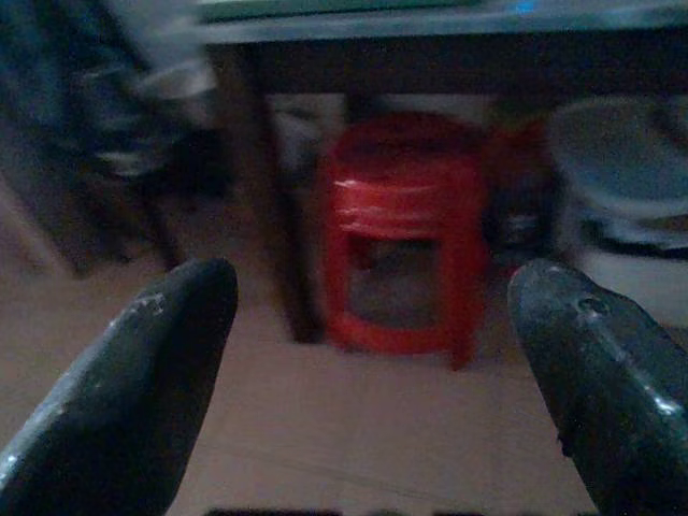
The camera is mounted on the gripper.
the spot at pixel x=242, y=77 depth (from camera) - 60 centimeters
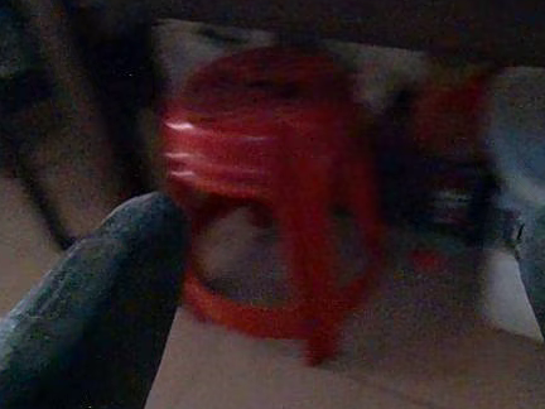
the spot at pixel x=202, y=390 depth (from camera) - 87 centimeters
